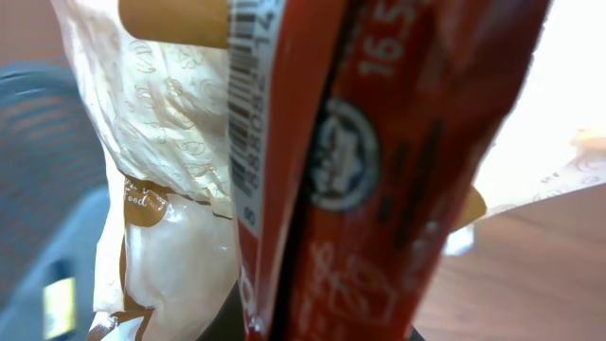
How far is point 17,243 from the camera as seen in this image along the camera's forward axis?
43.2 cm

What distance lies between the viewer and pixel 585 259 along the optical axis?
690 mm

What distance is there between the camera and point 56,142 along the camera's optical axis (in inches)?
16.96

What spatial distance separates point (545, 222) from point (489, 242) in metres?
0.147

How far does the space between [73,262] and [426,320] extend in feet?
2.018

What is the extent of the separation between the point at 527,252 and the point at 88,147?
2.863ft

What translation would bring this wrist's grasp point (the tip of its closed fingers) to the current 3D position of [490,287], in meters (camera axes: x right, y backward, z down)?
(0.381, -0.523, 0.202)

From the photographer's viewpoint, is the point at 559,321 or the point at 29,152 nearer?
the point at 29,152

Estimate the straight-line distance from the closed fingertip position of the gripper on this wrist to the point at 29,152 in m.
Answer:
0.488

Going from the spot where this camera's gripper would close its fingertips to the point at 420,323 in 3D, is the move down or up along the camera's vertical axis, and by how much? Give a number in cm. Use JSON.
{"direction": "down", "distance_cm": 24.5}

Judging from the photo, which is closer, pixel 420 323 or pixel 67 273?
pixel 67 273

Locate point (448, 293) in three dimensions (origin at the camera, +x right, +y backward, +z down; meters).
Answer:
(0.283, -0.598, 0.238)

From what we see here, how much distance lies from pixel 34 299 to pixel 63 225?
113 millimetres

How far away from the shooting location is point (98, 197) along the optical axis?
0.543 metres

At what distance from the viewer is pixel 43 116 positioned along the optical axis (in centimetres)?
39.6

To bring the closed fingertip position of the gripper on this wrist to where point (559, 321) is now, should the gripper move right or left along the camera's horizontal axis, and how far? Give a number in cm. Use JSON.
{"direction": "right", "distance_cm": 50.8}

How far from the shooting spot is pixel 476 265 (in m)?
0.638

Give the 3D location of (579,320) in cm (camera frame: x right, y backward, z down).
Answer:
(55.4, -61.3, 30.0)

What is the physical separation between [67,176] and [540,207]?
2.959ft

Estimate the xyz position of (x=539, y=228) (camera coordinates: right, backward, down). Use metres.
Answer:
(0.552, -0.713, 0.134)

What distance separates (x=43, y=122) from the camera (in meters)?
0.400

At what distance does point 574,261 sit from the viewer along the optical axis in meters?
0.681

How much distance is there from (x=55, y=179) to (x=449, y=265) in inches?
28.36

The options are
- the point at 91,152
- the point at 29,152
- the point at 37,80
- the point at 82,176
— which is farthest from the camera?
the point at 82,176

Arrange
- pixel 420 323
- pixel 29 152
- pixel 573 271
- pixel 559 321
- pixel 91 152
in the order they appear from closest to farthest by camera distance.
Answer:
pixel 29 152
pixel 91 152
pixel 420 323
pixel 559 321
pixel 573 271

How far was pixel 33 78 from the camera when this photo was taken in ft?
1.178

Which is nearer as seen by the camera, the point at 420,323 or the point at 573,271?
the point at 420,323
